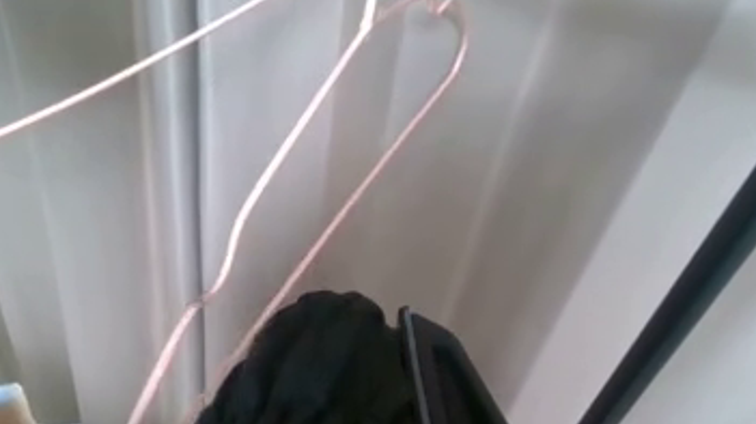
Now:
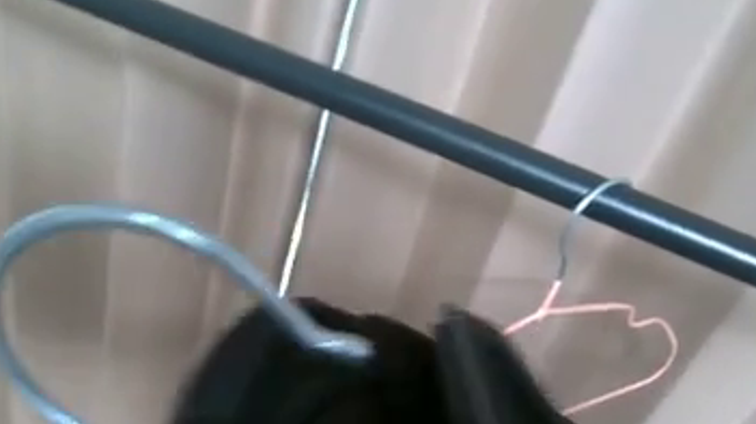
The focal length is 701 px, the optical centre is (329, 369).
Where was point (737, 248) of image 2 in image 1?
out of view
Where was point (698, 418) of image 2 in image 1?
[679, 202]
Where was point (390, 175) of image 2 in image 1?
out of view
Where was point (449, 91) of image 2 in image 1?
out of view
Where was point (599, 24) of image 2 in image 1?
out of view
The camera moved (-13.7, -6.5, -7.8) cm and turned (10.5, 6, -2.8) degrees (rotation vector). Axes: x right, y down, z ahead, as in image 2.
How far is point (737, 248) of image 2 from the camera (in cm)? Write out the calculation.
Match in image 1: out of view, so can't triangulate
Depth ≈ 35.2 cm
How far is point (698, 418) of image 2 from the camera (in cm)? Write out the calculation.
Match in image 1: (679, 202)
Lens distortion: small
Corrected for the turn = (679, 202) rotated by (-10.5, -6, 2.8) degrees = (589, 352)
Parallax in x = 589 - 698 = -109 px
Pixels from centre = 589 - 329 = 260 px
Depth = (focal length × move right - pixels from centre × move ahead) / parallax = (701 × (-13.7) - 260 × (-7.8)) / (-109) = (-9603.7 - (-2028)) / (-109) = -7575.7 / (-109) = 69.5 cm
